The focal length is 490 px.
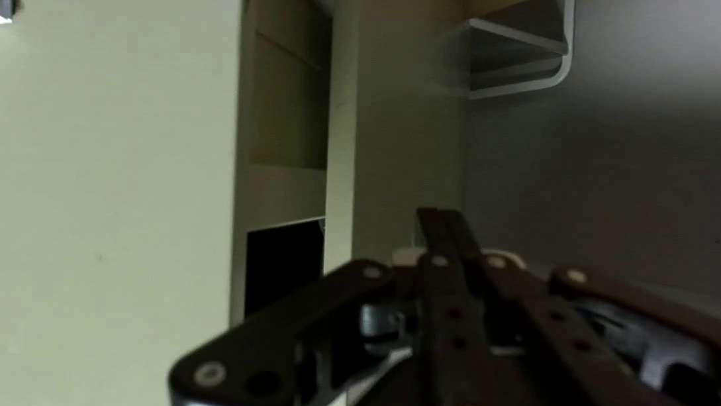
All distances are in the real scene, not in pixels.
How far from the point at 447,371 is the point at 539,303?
0.034m

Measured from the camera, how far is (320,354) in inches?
4.13

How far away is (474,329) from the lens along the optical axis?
0.308 ft

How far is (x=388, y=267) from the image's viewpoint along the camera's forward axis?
0.408ft

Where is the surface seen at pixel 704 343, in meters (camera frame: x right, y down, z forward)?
(0.068, 0.028, 0.100)

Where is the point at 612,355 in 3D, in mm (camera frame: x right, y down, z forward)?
(45, 27, 89)

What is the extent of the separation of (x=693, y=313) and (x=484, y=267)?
0.045 m

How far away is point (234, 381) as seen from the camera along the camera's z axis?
8.4cm

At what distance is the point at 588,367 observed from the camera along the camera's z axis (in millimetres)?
84

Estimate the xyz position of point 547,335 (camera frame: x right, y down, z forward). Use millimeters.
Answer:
(35, 25, 93)

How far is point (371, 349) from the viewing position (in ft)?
0.407

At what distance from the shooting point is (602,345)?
9.2 cm

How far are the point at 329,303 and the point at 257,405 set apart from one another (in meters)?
0.028

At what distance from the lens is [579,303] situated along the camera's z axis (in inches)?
4.55

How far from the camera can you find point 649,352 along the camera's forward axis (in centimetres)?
10.7

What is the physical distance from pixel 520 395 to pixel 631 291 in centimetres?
5.1
